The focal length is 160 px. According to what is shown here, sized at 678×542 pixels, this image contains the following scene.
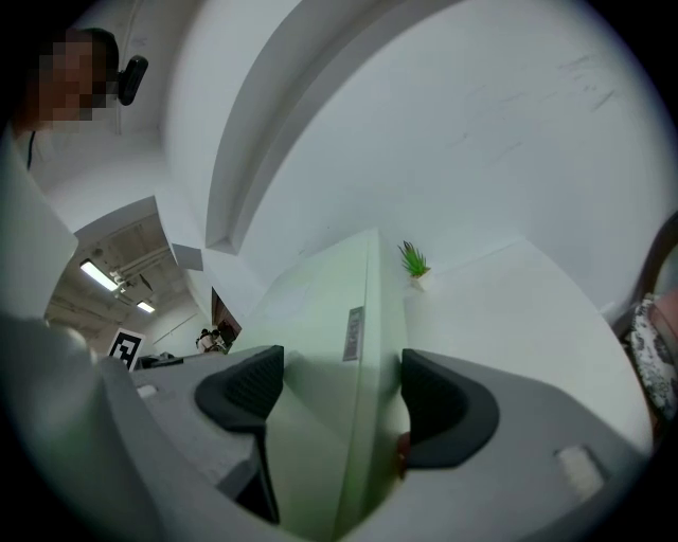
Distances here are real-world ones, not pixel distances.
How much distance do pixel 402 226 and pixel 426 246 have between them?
82 mm

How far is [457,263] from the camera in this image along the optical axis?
35.8 cm

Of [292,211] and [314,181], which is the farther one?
[292,211]

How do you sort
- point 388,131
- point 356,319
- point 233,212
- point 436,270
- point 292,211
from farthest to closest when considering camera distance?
point 233,212
point 292,211
point 436,270
point 388,131
point 356,319

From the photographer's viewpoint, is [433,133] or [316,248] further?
[316,248]

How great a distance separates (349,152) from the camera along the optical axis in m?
0.376

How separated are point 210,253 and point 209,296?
1.487 meters

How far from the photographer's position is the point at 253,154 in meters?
0.530

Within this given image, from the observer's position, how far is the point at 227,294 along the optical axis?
3.026 ft

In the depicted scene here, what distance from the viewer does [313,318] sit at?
0.117 metres

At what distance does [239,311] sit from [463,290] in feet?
3.697

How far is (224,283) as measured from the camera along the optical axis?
0.908 m

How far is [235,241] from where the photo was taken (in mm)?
943

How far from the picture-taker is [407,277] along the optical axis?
448 millimetres

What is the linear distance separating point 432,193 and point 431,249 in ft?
0.459

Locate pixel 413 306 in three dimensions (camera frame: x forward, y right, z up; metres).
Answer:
(0.377, 0.186, -0.093)

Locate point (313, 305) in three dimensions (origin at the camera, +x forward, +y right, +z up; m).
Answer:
(0.128, -0.022, -0.029)
